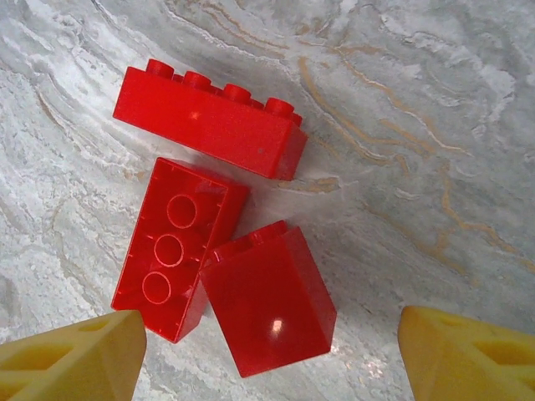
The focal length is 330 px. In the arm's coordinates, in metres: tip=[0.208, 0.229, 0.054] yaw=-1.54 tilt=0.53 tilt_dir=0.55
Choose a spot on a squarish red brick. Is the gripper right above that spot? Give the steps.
Squarish red brick: at (267, 302)
Going straight down, the gripper lands at: (279, 315)
Gap right in the image ≈ -0.004 m
Gap up in the image ≈ 0.004 m
Image right, in the arm's axes = (cos(yaw), sin(yaw)) = (cos(-1.54), sin(-1.54)) = (0.031, -1.000)
Image up, in the arm's axes = (-sin(yaw), cos(yaw)) = (1.000, 0.031)
Move = gap right × image right + gap up × image up = -0.004 × (0.031, -1.000) + 0.004 × (1.000, 0.031) = (0.004, 0.004) m
New position = tip + move = (0.208, 0.229) + (0.004, 0.004) = (0.212, 0.233) m
Distance to move = √(0.004² + 0.004²) = 0.006 m
Lined up (within 0.02 m)? 0.006 < 0.02, so yes
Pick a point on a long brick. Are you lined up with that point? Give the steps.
Long brick: at (210, 117)
Going straight down, the gripper lands at: (279, 315)
Gap right in the image ≈ -0.021 m
Gap up in the image ≈ 0.064 m
Image right, in the arm's axes = (cos(yaw), sin(yaw)) = (cos(-1.54), sin(-1.54)) = (0.031, -1.000)
Image up, in the arm's axes = (-sin(yaw), cos(yaw)) = (1.000, 0.031)
Move = gap right × image right + gap up × image up = -0.021 × (0.031, -1.000) + 0.064 × (1.000, 0.031) = (0.063, 0.023) m
New position = tip + move = (0.208, 0.229) + (0.063, 0.023) = (0.271, 0.252) m
Distance to move = √(0.063² + 0.023²) = 0.067 m
Lined up (within 0.02 m)? 0.067 ≥ 0.02, so no
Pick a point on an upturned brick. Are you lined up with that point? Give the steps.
Upturned brick: at (176, 246)
Going straight down, the gripper lands at: (279, 315)
Gap right in the image ≈ -0.043 m
Gap up in the image ≈ 0.019 m
Image right, in the arm's axes = (cos(yaw), sin(yaw)) = (cos(-1.54), sin(-1.54)) = (0.031, -1.000)
Image up, in the arm's axes = (-sin(yaw), cos(yaw)) = (1.000, 0.031)
Move = gap right × image right + gap up × image up = -0.043 × (0.031, -1.000) + 0.019 × (1.000, 0.031) = (0.018, 0.044) m
New position = tip + move = (0.208, 0.229) + (0.018, 0.044) = (0.226, 0.273) m
Distance to move = √(0.018² + 0.044²) = 0.048 m
Lined up (within 0.02 m)? 0.048 ≥ 0.02, so no
